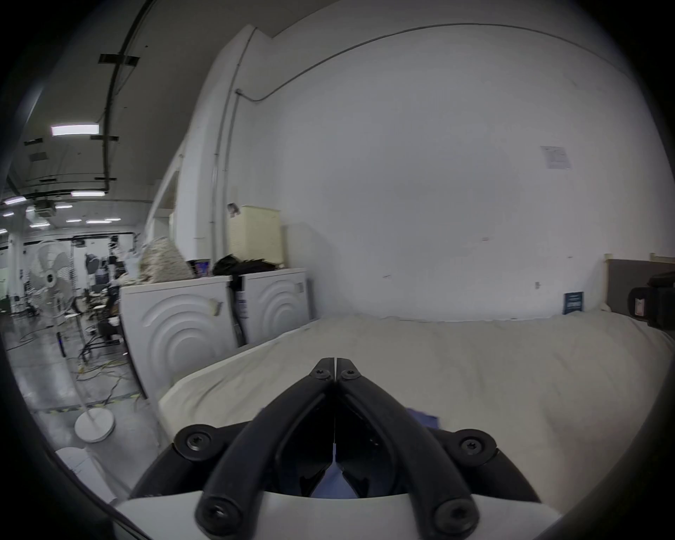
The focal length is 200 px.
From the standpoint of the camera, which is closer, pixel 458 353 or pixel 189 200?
pixel 458 353

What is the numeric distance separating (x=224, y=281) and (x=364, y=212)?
988mm

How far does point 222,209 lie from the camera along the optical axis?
1.740 m

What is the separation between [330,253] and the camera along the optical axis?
4.990 ft

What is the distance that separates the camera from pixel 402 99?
1.080 metres

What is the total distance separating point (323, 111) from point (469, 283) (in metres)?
1.817

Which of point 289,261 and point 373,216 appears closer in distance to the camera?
point 373,216

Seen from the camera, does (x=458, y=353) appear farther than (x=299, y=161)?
No

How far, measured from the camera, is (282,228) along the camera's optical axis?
5.780ft

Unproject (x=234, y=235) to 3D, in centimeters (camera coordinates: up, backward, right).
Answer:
(27.2, -139.2, -79.3)

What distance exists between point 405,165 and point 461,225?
0.527 m

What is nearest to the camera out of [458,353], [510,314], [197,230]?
[458,353]

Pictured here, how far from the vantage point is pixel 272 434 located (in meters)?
0.046

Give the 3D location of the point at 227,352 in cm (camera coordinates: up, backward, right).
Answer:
(-40.0, -83.5, -53.9)

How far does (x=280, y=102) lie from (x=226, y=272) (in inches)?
81.29

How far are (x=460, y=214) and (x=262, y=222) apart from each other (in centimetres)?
138.2

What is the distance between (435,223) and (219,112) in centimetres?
255.1

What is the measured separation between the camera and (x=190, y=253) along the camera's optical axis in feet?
5.169

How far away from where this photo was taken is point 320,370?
0.307ft

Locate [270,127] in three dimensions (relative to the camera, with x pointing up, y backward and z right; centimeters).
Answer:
(162.3, -180.9, -76.4)

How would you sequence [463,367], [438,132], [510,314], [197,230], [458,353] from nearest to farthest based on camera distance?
[463,367]
[458,353]
[510,314]
[438,132]
[197,230]

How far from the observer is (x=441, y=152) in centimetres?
102.6

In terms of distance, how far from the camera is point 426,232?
1144mm
